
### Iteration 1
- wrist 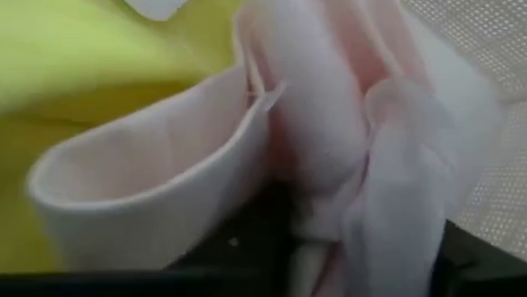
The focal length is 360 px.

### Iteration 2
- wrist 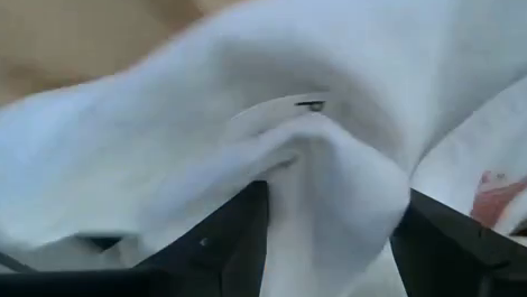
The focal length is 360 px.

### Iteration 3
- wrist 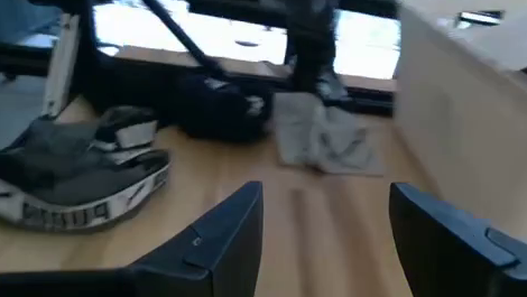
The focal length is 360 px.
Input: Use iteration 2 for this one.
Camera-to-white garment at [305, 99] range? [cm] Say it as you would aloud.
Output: Eleven centimetres.
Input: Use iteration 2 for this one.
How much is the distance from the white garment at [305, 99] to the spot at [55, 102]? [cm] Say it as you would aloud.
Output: Eight centimetres.

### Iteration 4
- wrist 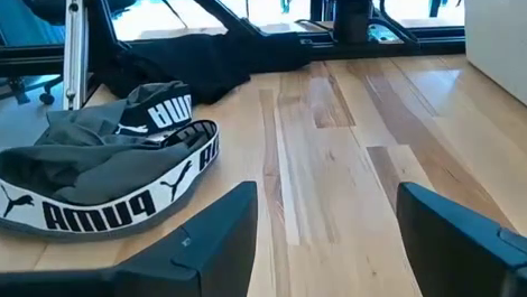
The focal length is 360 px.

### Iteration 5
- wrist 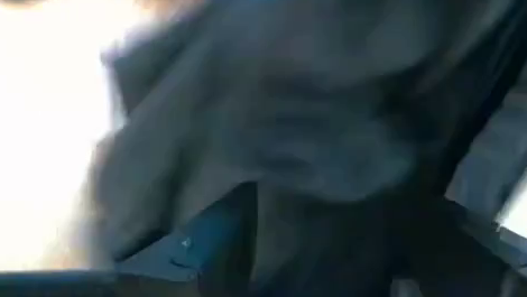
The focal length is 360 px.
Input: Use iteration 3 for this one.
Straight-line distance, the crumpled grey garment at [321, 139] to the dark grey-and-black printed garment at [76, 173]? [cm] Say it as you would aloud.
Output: Thirty-one centimetres.
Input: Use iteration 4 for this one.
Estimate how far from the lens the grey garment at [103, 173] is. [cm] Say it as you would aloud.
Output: Twenty-six centimetres.
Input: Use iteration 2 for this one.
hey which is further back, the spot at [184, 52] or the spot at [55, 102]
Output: The spot at [55, 102].
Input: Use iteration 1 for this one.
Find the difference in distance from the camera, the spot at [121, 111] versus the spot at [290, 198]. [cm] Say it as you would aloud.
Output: Four centimetres.
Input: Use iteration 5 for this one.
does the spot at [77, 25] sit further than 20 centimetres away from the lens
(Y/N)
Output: Y.
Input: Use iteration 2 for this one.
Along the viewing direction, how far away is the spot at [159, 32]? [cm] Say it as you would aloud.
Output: Twelve centimetres.
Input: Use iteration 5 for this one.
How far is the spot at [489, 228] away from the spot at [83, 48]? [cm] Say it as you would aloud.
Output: Thirty-one centimetres.
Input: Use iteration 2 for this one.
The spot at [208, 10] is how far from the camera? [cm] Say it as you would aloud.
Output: Eleven centimetres.
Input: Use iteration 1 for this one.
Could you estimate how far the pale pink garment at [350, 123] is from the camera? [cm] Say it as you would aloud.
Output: Nine centimetres.
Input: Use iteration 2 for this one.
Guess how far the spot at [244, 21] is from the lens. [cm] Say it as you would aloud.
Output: Nine centimetres.
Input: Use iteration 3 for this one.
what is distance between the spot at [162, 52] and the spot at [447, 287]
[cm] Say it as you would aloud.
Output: Seventy-seven centimetres.
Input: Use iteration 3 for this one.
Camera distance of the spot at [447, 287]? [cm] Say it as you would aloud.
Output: Seven centimetres.
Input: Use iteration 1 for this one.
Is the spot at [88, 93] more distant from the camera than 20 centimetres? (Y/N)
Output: N.
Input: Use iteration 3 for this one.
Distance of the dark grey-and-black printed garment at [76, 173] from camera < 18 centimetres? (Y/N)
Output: N.
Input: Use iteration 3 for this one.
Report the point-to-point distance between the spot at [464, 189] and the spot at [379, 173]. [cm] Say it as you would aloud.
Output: Twelve centimetres.
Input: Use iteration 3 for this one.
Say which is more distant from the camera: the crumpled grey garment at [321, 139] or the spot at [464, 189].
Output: The crumpled grey garment at [321, 139].
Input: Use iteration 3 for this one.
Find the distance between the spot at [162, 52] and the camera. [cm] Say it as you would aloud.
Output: Seventy-six centimetres.
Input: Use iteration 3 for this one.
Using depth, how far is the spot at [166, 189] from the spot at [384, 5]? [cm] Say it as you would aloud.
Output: Seventy-eight centimetres.
